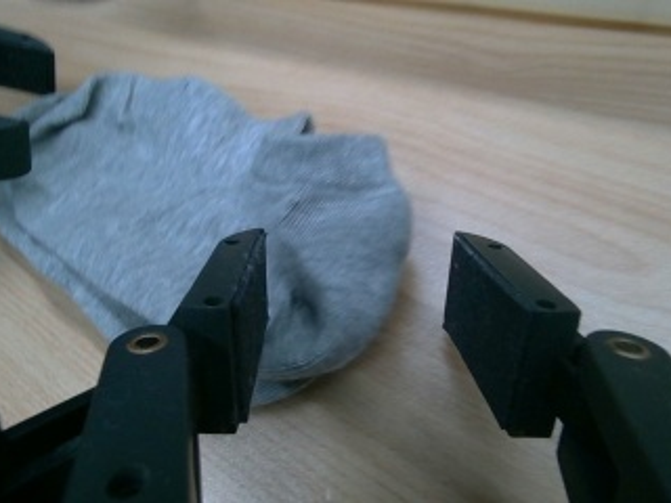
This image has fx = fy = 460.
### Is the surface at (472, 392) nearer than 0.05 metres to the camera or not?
no

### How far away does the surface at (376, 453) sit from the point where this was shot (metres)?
about 0.102 metres

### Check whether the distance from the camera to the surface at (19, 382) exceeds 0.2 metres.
no

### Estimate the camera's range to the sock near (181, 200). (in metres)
about 0.133 metres

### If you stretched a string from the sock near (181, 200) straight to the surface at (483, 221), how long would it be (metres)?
about 0.086 metres

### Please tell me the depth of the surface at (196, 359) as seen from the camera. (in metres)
about 0.068 metres

